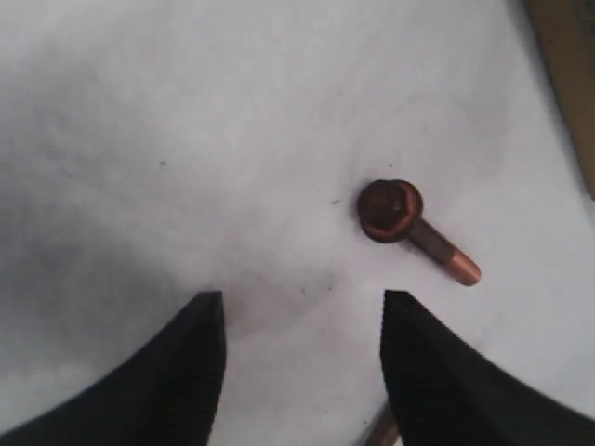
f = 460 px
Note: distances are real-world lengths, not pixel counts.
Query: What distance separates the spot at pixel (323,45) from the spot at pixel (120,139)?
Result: 6.3 centimeters
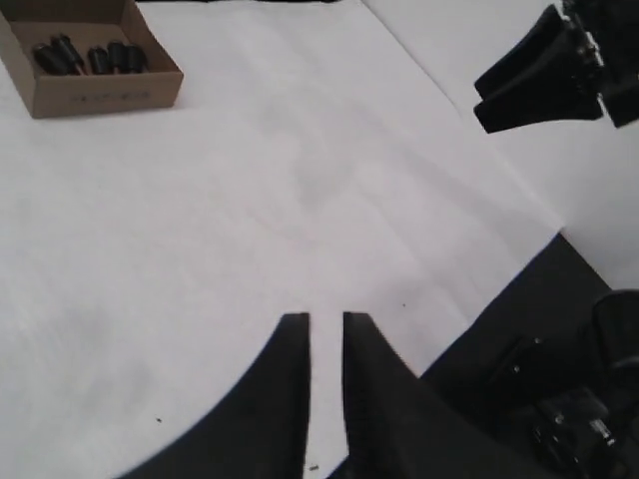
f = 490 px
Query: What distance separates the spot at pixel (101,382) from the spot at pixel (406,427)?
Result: 37.0 centimeters
